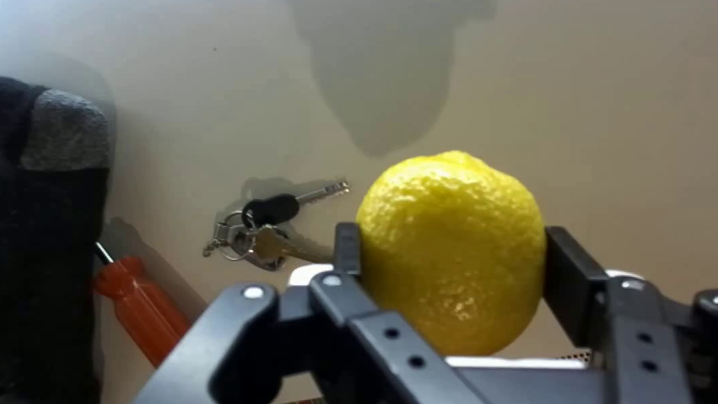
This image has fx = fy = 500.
> Guess how far the spot at pixel (69, 300) is from the lens.
Estimated at 28.5 cm.
> Guess how far the spot at pixel (383, 169) is from the lens.
Estimated at 27.0 cm.
> Guess how far the spot at pixel (474, 19) is from the lens.
Estimated at 25.2 cm.
> Guess how far the spot at pixel (179, 296) is from the lens.
Estimated at 30.4 cm.
> Guess how far the spot at pixel (571, 52) is from the lens.
Estimated at 24.5 cm.
> Guess how far the spot at pixel (491, 375) is from the lens.
Estimated at 9.3 cm.
> What is the true 3D distance from the spot at pixel (69, 300) to the spot at pixel (474, 19)?
Roughly 27.1 cm.
